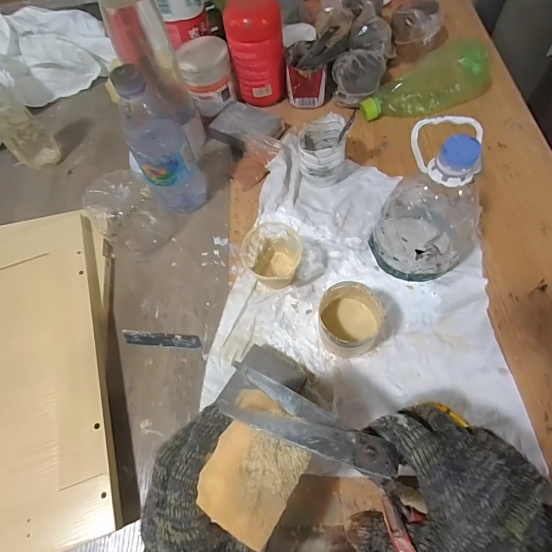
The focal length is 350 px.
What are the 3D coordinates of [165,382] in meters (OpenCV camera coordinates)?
(-0.127, 0.122, 0.406)

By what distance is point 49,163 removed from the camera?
567mm

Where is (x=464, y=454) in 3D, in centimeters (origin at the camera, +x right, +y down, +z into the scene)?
(12.6, 11.9, 23.7)

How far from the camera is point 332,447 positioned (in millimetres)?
234

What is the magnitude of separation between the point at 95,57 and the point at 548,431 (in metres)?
0.847

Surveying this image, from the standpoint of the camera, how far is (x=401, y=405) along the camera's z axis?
0.369m

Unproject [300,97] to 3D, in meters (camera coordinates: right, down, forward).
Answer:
(0.040, -0.284, 0.565)

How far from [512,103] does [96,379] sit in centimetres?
69.6

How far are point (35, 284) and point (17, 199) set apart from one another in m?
0.195

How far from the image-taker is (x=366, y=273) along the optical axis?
1.455 feet

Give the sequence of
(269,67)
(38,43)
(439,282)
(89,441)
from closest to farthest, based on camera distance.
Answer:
(89,441) → (439,282) → (269,67) → (38,43)

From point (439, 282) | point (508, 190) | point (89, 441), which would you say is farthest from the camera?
point (508, 190)

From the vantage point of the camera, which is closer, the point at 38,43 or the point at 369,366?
the point at 369,366

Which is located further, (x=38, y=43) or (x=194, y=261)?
(x=38, y=43)

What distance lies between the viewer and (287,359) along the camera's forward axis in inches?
15.86

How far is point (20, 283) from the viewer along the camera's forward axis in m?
0.452

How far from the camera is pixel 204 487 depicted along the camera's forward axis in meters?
0.209

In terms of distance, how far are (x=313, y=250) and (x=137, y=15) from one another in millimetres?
324

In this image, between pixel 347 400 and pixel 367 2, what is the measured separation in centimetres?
61.1

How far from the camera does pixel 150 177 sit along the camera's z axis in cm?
44.2

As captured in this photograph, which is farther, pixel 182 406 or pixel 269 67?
pixel 269 67

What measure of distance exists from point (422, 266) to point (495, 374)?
137 millimetres

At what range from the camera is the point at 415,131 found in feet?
1.137
